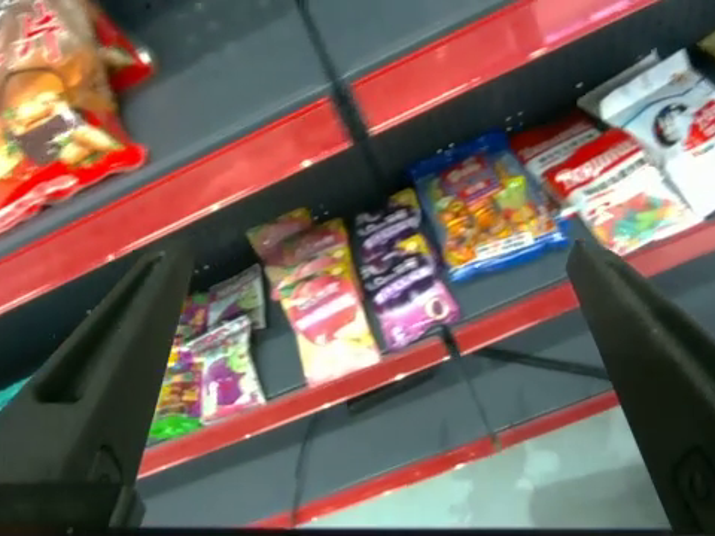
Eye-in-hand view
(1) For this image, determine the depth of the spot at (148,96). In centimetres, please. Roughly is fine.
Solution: approx. 45 centimetres
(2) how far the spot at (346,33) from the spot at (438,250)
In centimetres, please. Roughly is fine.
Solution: approx. 40 centimetres
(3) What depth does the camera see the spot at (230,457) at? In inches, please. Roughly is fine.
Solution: approx. 43 inches
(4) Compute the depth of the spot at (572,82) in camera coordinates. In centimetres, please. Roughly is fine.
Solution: approx. 78 centimetres
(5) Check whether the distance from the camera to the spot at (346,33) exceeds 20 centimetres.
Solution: yes
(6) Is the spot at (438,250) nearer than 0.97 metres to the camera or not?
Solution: yes
